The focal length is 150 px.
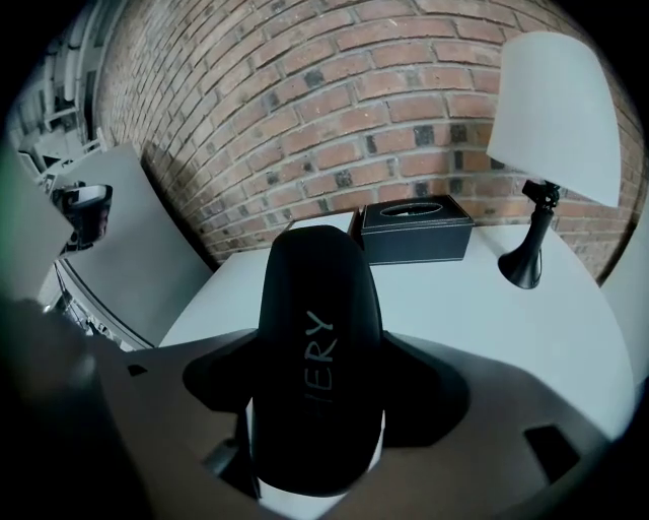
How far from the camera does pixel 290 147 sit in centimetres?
32.2

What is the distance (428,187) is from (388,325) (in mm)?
313

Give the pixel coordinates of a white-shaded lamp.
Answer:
(552,113)

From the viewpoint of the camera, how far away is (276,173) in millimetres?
376

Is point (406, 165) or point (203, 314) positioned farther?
point (203, 314)

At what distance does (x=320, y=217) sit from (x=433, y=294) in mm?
325

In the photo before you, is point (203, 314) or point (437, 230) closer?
point (437, 230)

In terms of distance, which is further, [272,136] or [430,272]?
[272,136]

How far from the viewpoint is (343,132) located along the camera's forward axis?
27.4 centimetres

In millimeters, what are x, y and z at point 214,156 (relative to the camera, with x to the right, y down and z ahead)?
(-352, -317, 373)

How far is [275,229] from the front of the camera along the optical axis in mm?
515

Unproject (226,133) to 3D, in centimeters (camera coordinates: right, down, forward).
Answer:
(-27.7, -34.6, 31.7)

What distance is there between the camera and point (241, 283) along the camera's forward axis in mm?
461

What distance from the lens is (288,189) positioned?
1.318ft

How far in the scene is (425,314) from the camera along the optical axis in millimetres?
217

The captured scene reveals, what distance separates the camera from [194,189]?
1.582ft

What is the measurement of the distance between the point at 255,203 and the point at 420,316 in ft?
1.742

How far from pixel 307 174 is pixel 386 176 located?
0.193 metres
